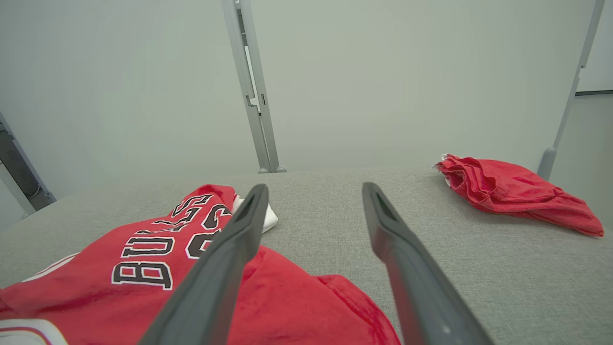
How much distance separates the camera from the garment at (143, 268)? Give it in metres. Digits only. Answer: 0.247
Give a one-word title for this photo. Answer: Laundry
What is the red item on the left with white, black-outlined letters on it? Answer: a sports jersey
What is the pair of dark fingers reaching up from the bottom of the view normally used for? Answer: gripping and picking up objects
